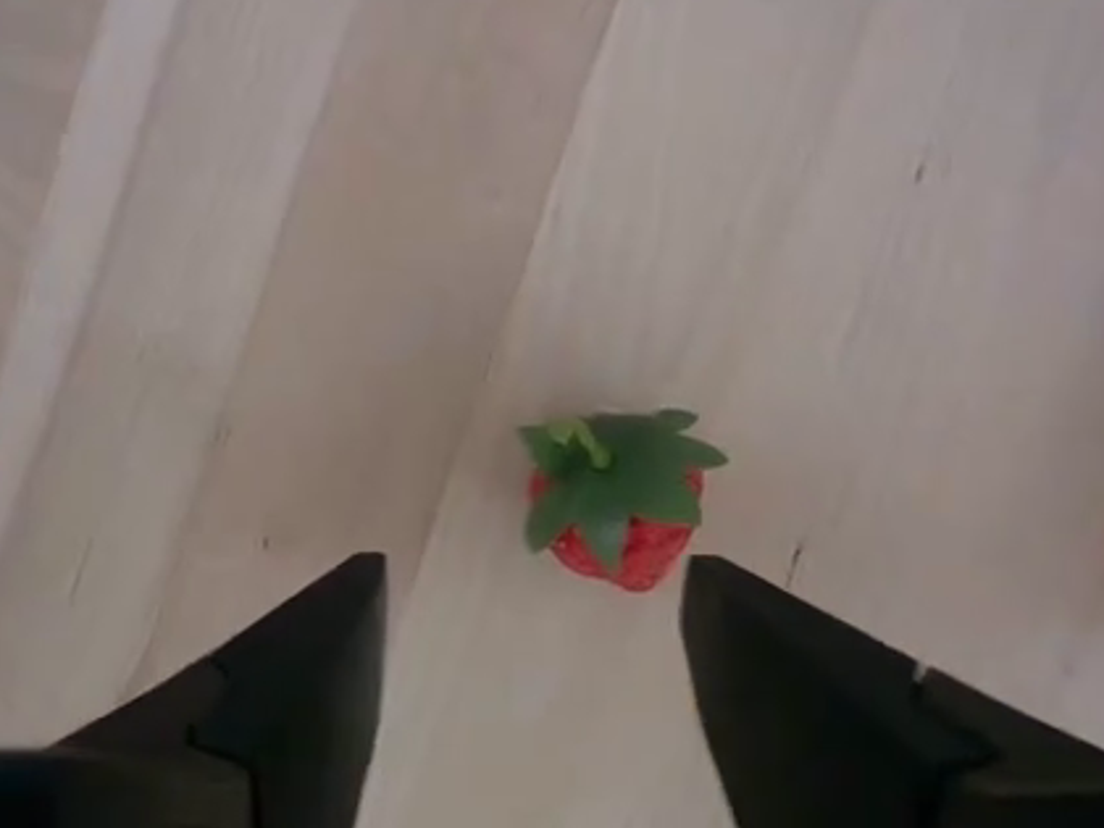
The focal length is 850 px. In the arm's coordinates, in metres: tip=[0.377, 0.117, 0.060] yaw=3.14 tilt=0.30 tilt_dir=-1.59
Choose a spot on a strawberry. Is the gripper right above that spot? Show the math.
Strawberry: at (619, 498)
Where the gripper would land: (507, 526)
Gap right in the picture ≈ 0.018 m
Gap up in the picture ≈ 0.009 m
Picture right, in the arm's axes = (cos(yaw), sin(yaw)) = (cos(3.14), sin(3.14)) = (-1.000, 0.002)
Picture up, in the arm's axes = (-sin(yaw), cos(yaw)) = (-0.002, -1.000)
Move = gap right · picture right + gap up · picture up = 0.018 · (-1.000, 0.002) + 0.009 · (-0.002, -1.000) = (-0.018, -0.009) m
Goal = tip + move = (0.377, 0.117) + (-0.018, -0.009) = (0.359, 0.108) m
Distance to move = √((-0.018)² + (-0.009)²) = 0.02012 m
Lined up (within 0.02 m)? 0.02012 ≥ 0.02, so no
